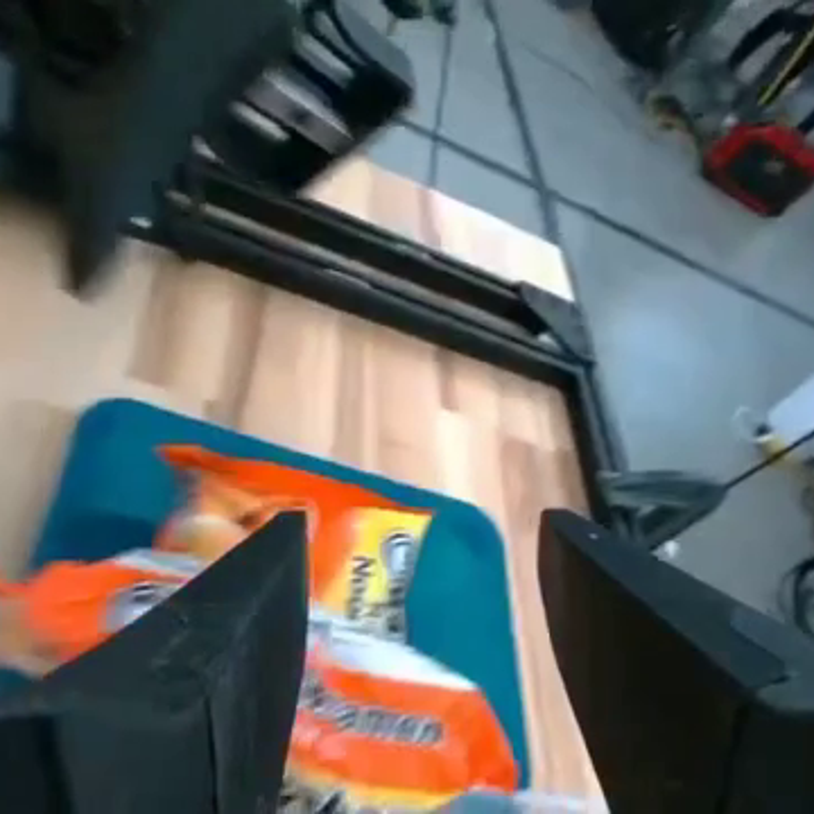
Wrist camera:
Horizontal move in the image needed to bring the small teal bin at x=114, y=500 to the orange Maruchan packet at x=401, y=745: right.
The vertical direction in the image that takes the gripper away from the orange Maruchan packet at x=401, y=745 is up.
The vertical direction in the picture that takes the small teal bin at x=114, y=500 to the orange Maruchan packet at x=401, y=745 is down.
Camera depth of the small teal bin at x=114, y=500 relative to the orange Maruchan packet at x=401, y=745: farther.
